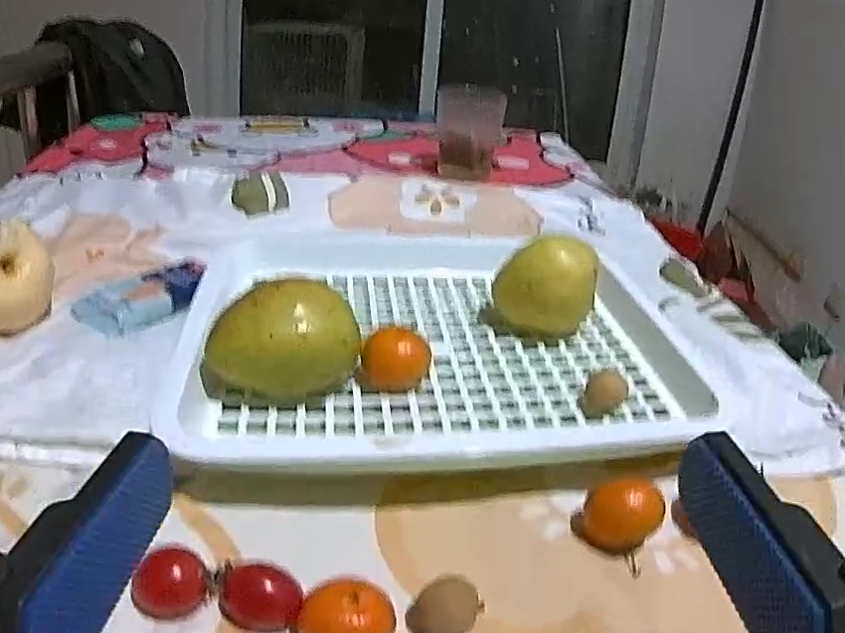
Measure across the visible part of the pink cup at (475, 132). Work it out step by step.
Real span ≈ 8.2 cm
Opposite edges: (436, 130), (503, 135)
Span in the image = √((503 - 436)² + (135 - 130)²) = 67 px
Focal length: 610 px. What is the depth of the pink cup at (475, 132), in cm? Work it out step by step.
Depth = focal length · real span / span in the image = 610 · 8.2 / 67 = 74.7 cm
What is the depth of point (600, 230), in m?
0.640
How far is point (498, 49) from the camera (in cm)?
213.6
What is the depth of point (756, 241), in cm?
202.1
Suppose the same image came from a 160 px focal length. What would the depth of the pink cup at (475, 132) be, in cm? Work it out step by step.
Depth = focal length · real span / span in the image = 160 · 8.2 / 67 = 19.6 cm
